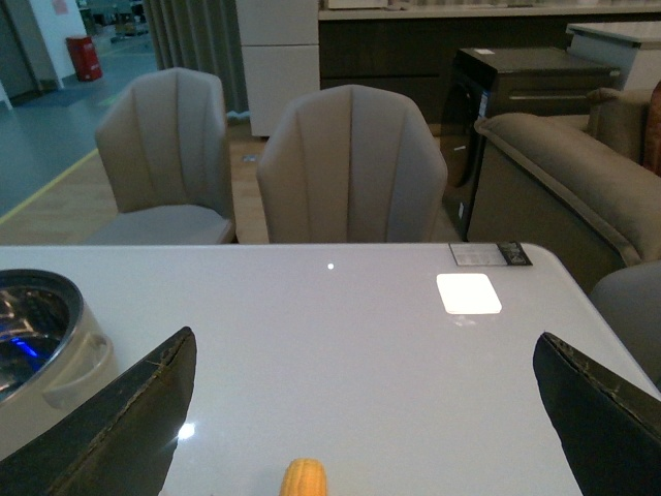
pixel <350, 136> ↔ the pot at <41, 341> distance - 82.1 cm
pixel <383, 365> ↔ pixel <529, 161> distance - 119.1 cm
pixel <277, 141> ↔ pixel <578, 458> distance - 101.0 cm
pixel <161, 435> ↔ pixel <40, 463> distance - 2.5 cm
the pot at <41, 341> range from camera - 49.0 cm
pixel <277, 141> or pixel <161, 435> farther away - Pixel <277, 141>
